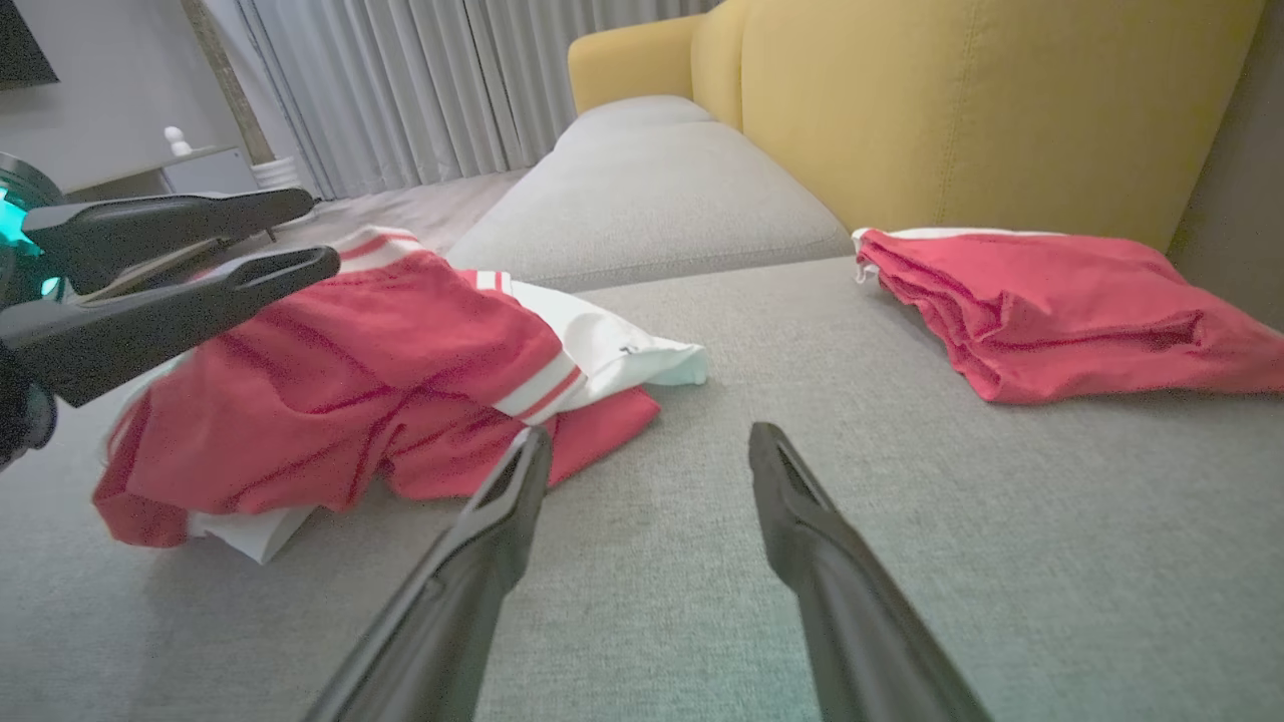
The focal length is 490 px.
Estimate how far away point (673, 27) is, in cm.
234.6
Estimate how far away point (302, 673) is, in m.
0.163
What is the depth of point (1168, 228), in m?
0.509
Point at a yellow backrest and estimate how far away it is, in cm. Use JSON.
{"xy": [1009, 113], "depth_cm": 45.4}
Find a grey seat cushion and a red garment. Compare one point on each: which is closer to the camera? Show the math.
Grey seat cushion: at (657, 202), depth ≈ 66.0 cm
Red garment: at (363, 379), depth ≈ 17.7 cm
Compare the depths: 17.7 < 66.0
Closer: red garment
